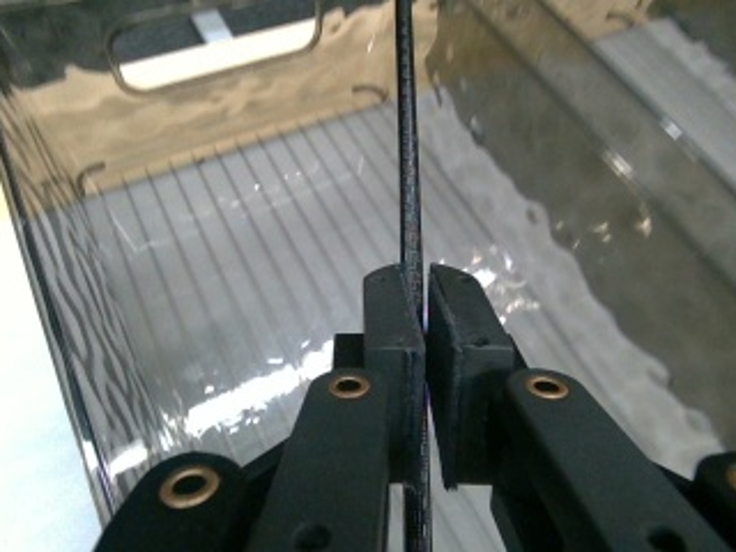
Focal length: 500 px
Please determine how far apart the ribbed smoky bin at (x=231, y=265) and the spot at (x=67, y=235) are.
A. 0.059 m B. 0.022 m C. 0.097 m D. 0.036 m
A
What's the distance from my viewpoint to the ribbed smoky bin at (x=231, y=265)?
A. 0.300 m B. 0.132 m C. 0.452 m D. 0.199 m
D
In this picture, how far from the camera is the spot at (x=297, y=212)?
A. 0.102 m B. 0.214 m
B
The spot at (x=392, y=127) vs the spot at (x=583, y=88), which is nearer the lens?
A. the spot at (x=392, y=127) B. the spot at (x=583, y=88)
B
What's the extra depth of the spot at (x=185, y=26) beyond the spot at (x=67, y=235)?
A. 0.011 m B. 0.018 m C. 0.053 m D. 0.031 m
D
